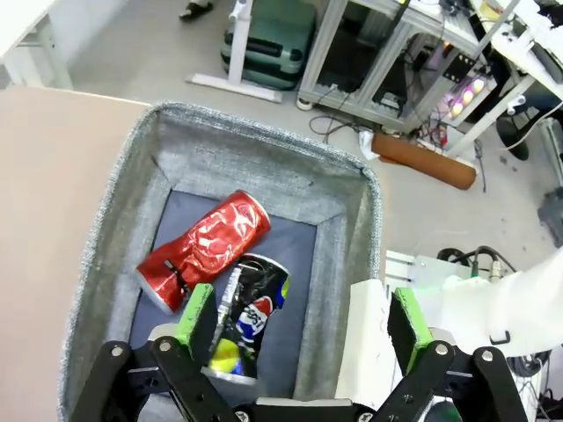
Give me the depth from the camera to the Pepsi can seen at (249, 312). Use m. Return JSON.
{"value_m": 0.259}
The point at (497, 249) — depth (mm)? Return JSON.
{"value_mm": 1545}
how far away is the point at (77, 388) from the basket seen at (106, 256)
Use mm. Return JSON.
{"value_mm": 112}
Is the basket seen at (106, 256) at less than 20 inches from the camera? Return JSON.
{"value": true}
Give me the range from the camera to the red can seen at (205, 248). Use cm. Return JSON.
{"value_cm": 26.6}
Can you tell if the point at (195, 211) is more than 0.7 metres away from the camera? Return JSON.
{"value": false}
